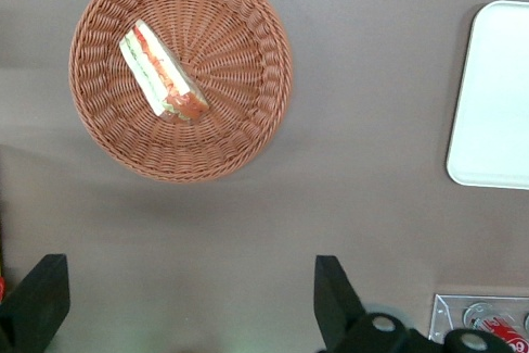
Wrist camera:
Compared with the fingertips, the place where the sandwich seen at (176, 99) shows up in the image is higher.
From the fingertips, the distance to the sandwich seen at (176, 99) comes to 0.336 m.
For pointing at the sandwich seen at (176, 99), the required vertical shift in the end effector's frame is up.
